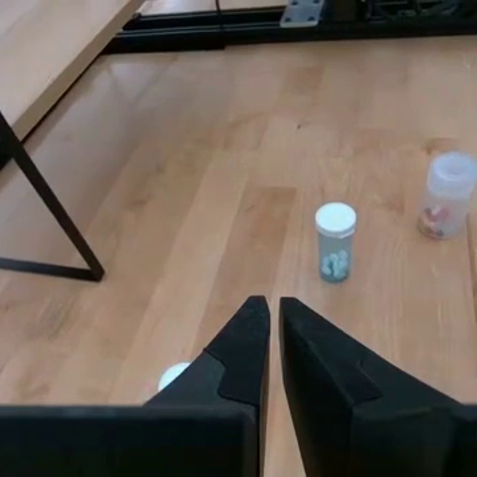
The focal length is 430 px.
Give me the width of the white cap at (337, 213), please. approximately 2.5 cm
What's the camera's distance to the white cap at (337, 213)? approximately 28.4 cm
